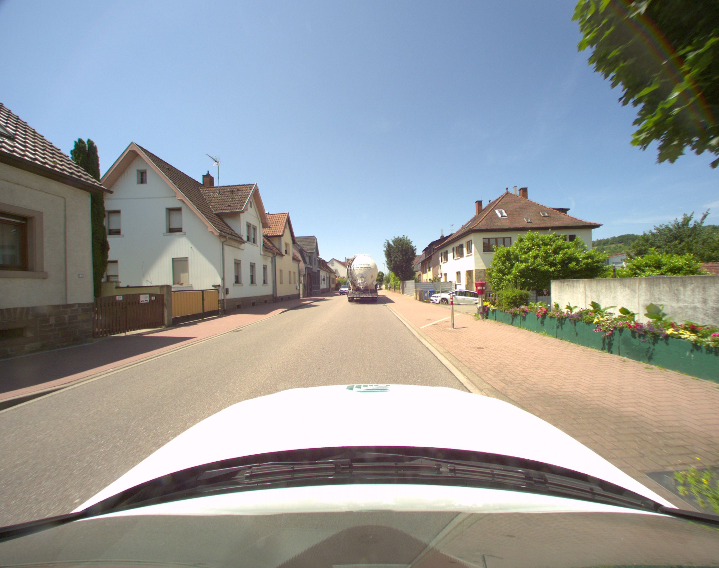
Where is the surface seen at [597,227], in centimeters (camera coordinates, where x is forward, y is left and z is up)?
(2397, -2074, 482)

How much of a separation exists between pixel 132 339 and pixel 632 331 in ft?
41.2

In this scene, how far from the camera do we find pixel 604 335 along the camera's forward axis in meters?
5.04

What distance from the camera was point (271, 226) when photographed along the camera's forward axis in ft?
89.3

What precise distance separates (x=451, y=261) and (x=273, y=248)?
1956 cm

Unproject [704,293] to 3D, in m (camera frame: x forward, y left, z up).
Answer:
(5.70, -7.21, -0.22)

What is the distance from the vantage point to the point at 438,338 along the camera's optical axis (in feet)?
23.6

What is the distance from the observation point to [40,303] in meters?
6.92

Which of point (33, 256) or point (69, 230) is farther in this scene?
point (69, 230)

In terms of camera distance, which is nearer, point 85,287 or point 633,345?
point 633,345

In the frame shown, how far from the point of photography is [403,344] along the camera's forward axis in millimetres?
6658

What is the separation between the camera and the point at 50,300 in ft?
23.4

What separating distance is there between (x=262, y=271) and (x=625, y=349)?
2156cm

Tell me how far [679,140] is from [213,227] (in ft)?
55.4

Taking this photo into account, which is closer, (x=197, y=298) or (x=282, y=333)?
(x=282, y=333)

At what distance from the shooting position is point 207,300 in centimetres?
1436

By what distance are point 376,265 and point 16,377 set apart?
17996 mm

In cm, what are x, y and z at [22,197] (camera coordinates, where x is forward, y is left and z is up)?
(659, 838, 205)

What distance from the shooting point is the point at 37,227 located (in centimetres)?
693

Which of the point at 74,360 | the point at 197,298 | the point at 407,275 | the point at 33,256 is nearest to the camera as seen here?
the point at 74,360

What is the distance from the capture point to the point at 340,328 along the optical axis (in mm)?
9195

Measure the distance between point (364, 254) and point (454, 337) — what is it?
1477 centimetres

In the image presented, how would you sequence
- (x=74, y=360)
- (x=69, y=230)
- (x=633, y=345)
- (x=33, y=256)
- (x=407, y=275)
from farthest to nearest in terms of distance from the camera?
(x=407, y=275) > (x=69, y=230) > (x=33, y=256) > (x=74, y=360) > (x=633, y=345)
